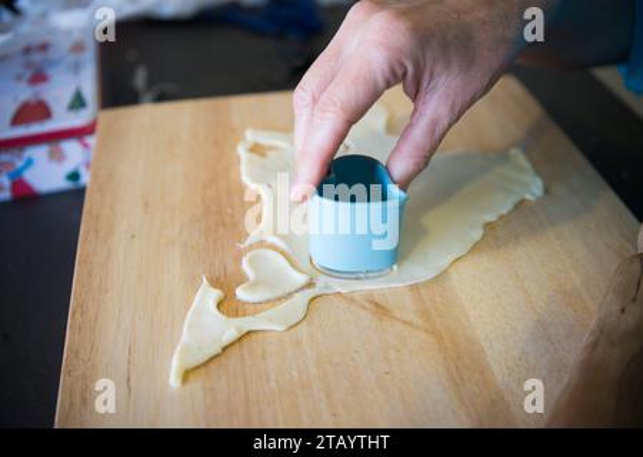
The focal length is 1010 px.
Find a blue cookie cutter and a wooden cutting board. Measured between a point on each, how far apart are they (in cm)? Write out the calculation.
Blue cookie cutter: at (356, 219), depth ≈ 57.9 cm
Wooden cutting board: at (343, 334), depth ≈ 57.6 cm
Difference in the image plane ≈ 6.6 cm
Depth difference = 57.9 − 57.6 = 0.3 cm
Distance = √(difference in the image plane² + depth difference²) = √(6.6² + 0.3²) = 6.6 cm
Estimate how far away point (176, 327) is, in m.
0.58
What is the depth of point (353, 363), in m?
0.56
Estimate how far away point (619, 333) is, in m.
0.53
